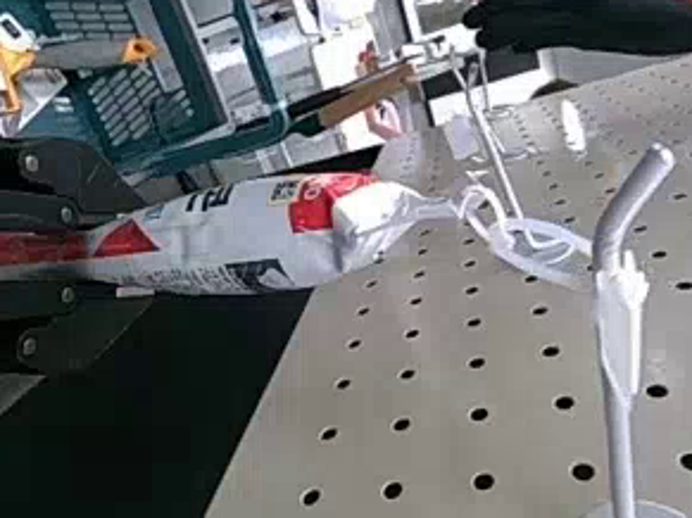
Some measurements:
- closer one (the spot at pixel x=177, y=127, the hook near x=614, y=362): The hook near x=614, y=362.
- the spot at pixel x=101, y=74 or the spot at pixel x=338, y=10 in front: The spot at pixel x=101, y=74.
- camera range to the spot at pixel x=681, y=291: 20.3cm.
